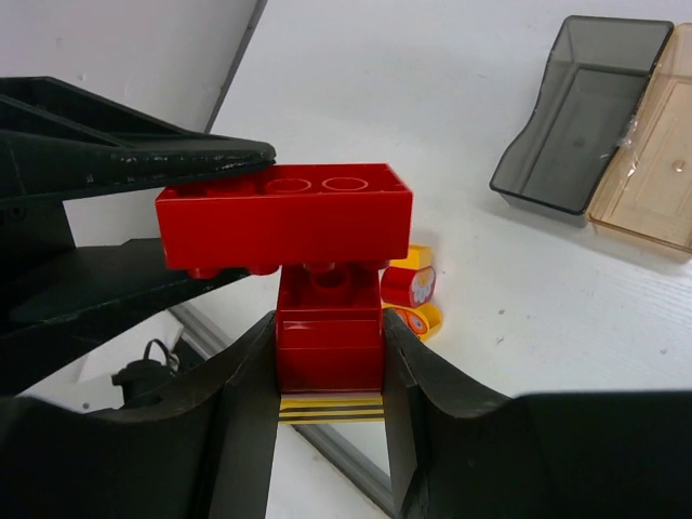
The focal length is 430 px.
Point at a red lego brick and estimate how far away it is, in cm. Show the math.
Pixel: (282, 215)
Edges: (159, 223), (410, 210)
Apparent size = sqrt((410 - 159)^2 + (223 - 210)^2) = 251 px
Actual size ≈ 6.5 cm
Depth = focal length * actual size / apparent size = 430 * 6.5 / 251 = 11.1 cm
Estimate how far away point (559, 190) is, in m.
0.398
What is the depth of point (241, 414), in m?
0.085
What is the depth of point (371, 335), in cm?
12.5
